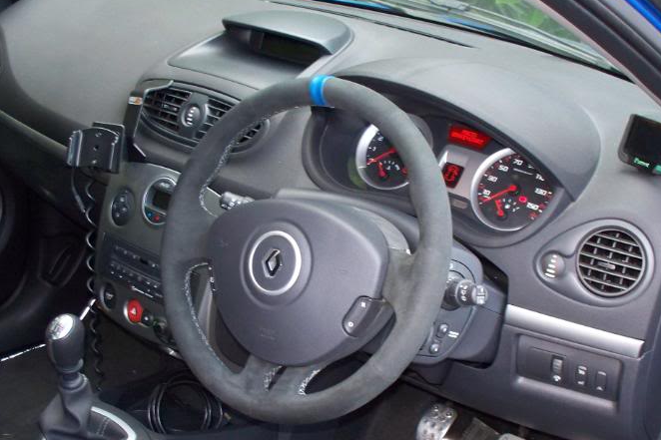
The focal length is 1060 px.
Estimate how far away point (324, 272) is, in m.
1.076
